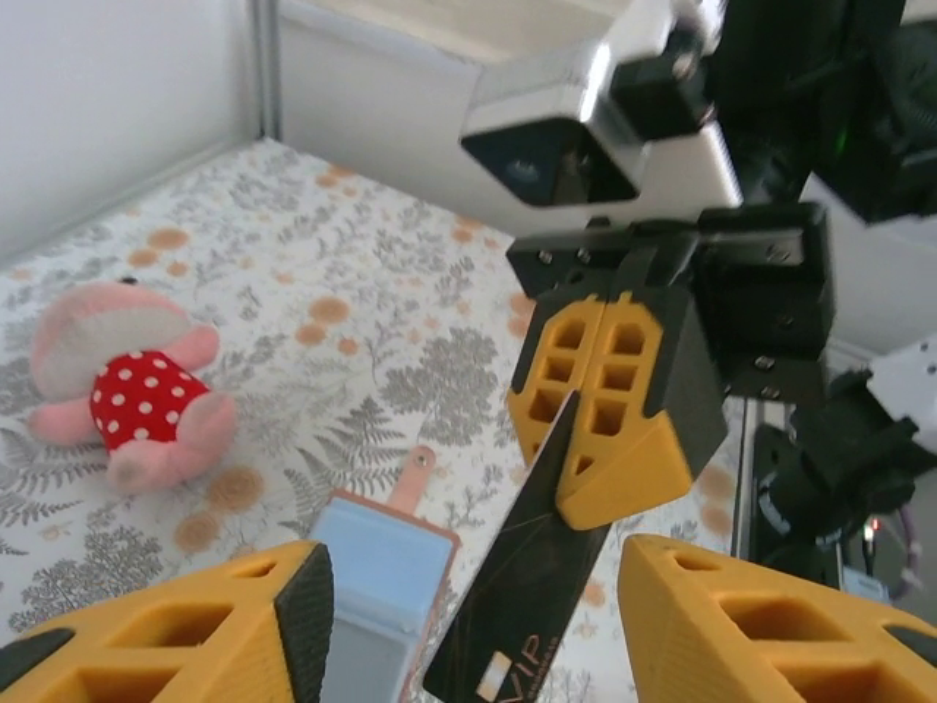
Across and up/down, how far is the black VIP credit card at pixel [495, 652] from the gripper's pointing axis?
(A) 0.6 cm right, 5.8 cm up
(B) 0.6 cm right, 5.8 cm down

(B)

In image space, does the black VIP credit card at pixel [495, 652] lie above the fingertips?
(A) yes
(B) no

(B)

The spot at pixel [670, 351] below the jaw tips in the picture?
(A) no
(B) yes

(A)

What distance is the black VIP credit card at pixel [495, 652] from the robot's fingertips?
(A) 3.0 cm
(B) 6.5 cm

(B)

